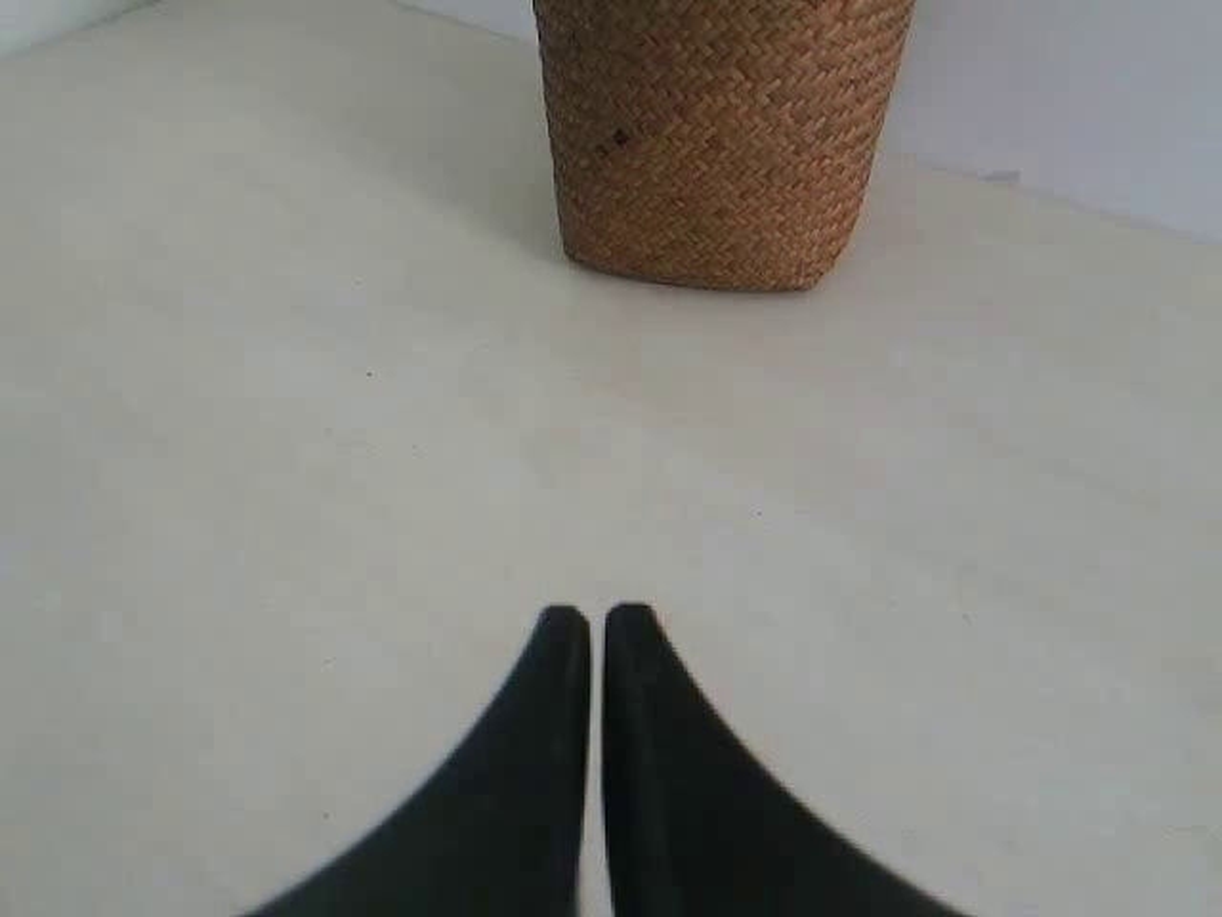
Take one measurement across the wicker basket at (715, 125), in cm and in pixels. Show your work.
Physical span ~ 18.5 cm
Edge pixels: (552, 145), (875, 145)
Span in the image = 875 - 552 = 323 px
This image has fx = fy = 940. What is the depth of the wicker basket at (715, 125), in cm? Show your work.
Depth = focal length * physical span / span in the image = 940 * 18.5 / 323 = 53.8 cm
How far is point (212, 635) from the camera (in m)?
0.419
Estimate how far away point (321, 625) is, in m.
0.420
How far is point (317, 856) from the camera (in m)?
0.348
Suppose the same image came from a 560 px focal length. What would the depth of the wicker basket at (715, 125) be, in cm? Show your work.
Depth = focal length * physical span / span in the image = 560 * 18.5 / 323 = 32.1 cm
